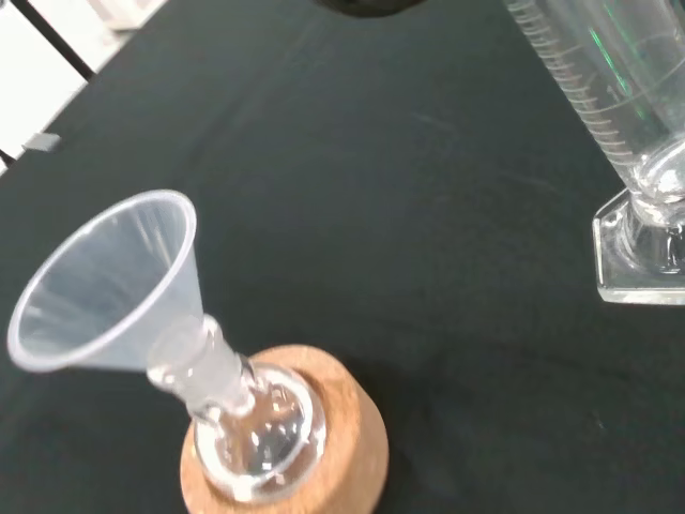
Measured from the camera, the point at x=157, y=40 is 0.640 m away.
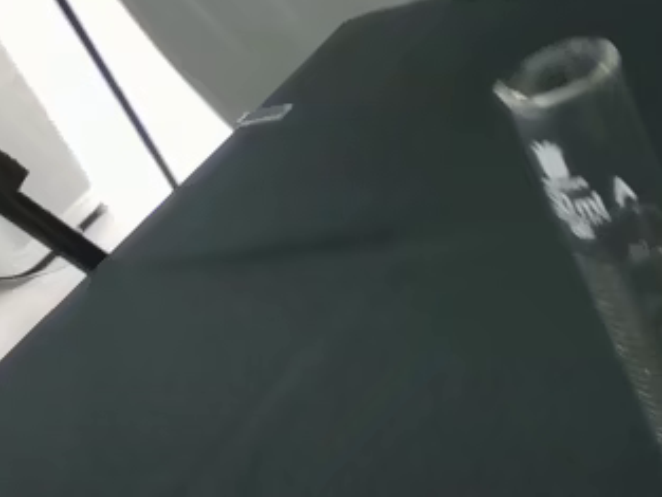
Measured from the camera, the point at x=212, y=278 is 0.769 m away.
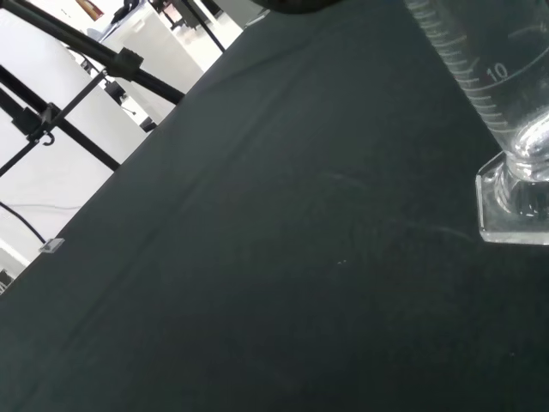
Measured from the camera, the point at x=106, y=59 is 0.690 m away.
